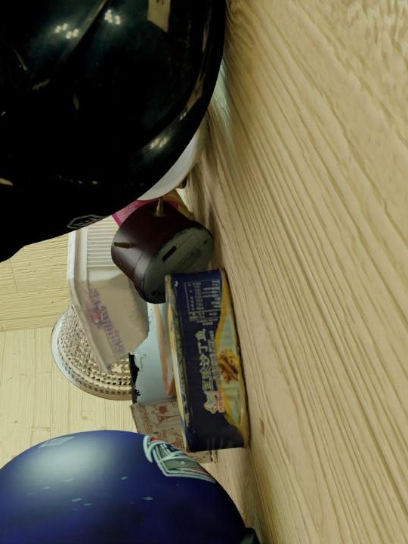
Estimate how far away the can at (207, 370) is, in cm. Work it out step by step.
Edge pixels: (195, 273), (218, 450)
Real size ≈ 14.5 cm
Size in the image = sqrt((218 - 195)^2 + (450 - 273)^2) = 178 px
Focal length ≈ 690 px
Distance from the camera = focal length * real size / size in the image = 690 * 14.5 / 178 = 56.2 cm
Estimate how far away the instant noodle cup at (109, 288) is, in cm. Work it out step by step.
Edge pixels: (79, 228), (127, 354)
Real size ≈ 14.4 cm
Size in the image = sqrt((127 - 79)^2 + (354 - 228)^2) = 135 px
Distance from the camera = focal length * real size / size in the image = 690 * 14.4 / 135 = 73.6 cm
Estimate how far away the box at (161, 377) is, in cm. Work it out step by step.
Edge pixels: (148, 304), (200, 463)
Real size ≈ 19.2 cm
Size in the image = sqrt((200 - 148)^2 + (463 - 304)^2) = 167 px
Distance from the camera = focal length * real size / size in the image = 690 * 19.2 / 167 = 79.3 cm
